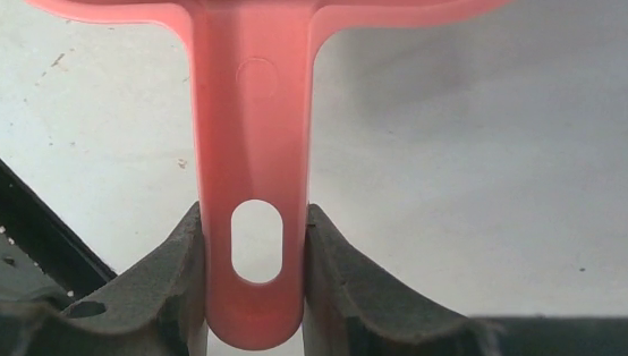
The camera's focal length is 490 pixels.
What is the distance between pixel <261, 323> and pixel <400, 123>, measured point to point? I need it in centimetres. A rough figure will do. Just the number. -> 8
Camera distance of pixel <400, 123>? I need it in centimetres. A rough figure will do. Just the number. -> 17
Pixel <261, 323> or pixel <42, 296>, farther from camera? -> pixel <42, 296>
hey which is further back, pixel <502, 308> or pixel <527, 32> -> pixel <502, 308>
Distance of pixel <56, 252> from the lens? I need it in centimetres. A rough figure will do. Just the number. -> 23
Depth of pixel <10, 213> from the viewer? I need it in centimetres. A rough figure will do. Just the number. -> 21
